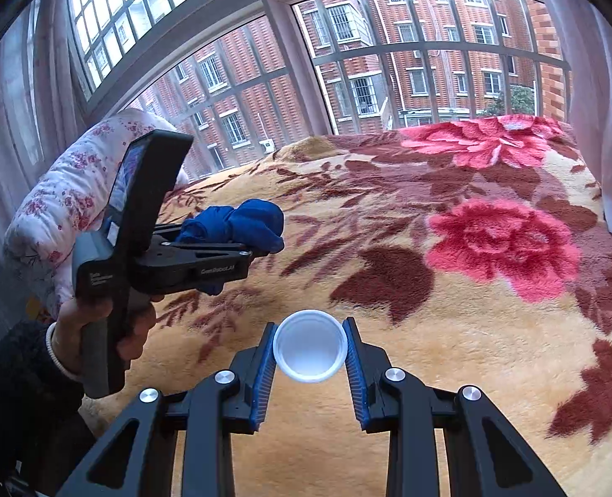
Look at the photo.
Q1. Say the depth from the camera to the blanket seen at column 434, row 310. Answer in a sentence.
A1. The photo places the blanket seen at column 434, row 310 at a depth of 20.3 centimetres.

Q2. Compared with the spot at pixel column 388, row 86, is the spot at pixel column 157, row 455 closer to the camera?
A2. Yes.

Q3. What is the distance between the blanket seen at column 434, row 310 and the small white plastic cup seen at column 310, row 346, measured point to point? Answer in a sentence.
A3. As the crow flies, the blanket seen at column 434, row 310 to the small white plastic cup seen at column 310, row 346 is 15.7 centimetres.

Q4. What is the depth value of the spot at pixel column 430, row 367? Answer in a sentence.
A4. From where the picture was taken, the spot at pixel column 430, row 367 is about 16.2 centimetres away.

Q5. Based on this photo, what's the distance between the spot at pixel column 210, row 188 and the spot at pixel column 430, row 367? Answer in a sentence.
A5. The spot at pixel column 210, row 188 and the spot at pixel column 430, row 367 sit about 60.7 centimetres from each other.

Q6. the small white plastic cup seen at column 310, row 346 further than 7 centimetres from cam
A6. Yes.

